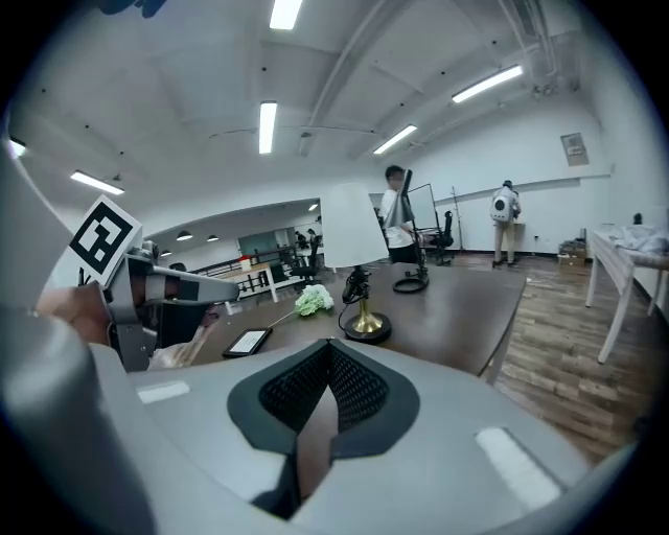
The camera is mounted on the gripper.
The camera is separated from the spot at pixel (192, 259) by 3.59 meters.
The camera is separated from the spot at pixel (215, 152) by 2.57 meters.
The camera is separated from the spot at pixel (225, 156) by 2.82 meters.
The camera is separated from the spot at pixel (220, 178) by 2.96 meters.
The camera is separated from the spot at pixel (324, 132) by 2.86 meters.
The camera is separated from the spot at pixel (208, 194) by 2.95 meters.
